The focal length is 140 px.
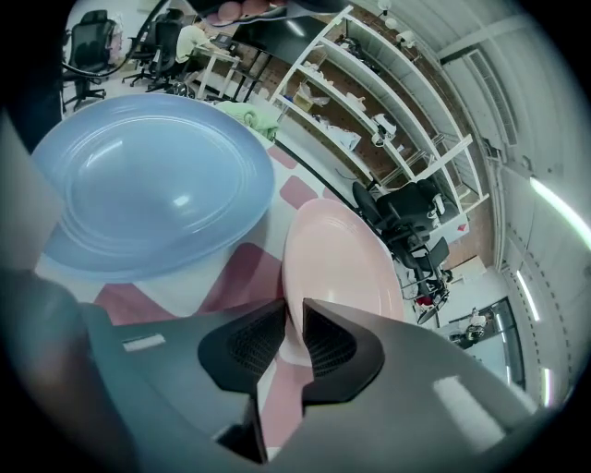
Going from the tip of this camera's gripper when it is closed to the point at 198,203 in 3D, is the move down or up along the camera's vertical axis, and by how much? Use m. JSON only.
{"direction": "up", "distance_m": 0.079}

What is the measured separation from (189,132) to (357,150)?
7.703ft

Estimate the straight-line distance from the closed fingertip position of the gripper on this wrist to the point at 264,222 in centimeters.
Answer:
8.8

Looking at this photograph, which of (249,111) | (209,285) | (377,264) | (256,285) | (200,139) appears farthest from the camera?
(249,111)

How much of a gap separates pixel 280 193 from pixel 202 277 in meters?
0.15

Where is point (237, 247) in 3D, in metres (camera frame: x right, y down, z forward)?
(-0.056, 0.015, 0.126)

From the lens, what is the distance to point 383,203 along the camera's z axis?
1.47 m

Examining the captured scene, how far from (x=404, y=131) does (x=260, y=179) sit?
8.112 feet

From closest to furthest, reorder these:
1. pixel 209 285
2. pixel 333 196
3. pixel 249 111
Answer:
pixel 209 285 → pixel 333 196 → pixel 249 111

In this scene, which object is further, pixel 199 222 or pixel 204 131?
pixel 204 131

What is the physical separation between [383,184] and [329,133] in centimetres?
128.2

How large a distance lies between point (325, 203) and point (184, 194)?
0.17 m

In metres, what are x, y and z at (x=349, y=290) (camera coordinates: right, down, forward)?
(0.066, 0.073, 0.157)

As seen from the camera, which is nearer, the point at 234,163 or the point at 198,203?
the point at 198,203

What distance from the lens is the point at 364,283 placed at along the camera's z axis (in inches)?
6.83

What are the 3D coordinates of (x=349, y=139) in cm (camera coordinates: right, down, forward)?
(63.8, -110.1, 142.5)

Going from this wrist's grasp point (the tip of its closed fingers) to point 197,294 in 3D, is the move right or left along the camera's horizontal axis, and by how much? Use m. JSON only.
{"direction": "left", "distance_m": 0.069}

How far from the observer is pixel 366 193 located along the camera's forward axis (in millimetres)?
1415

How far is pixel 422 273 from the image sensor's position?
1540 mm

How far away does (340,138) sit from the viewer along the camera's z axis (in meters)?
1.46

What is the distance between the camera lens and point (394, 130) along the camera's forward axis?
116.6 cm

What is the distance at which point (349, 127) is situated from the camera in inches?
67.01

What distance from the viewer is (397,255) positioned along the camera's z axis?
134.0cm

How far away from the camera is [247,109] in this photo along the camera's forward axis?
1.965ft

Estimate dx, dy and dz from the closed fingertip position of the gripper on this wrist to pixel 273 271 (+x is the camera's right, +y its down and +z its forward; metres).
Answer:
(-0.015, -0.013, 0.028)

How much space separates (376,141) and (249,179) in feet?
5.61
